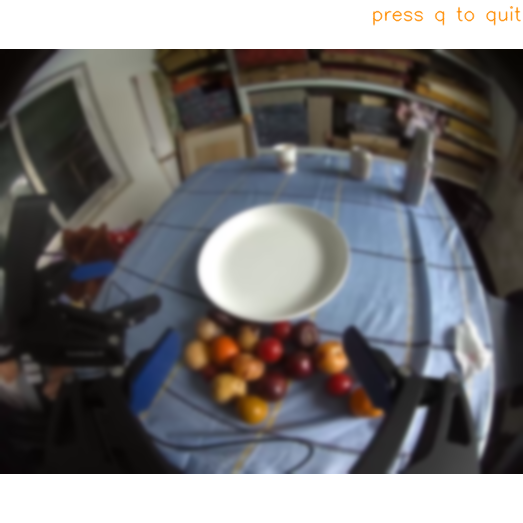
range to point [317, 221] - 37 centimeters
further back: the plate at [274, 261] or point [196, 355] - the plate at [274, 261]
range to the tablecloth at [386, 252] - 33 centimeters
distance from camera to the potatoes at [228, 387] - 20 centimeters
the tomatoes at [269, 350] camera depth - 22 centimeters
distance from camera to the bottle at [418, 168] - 33 centimeters
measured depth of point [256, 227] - 41 centimeters
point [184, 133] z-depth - 128 centimeters
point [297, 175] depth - 56 centimeters
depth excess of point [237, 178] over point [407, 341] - 38 centimeters
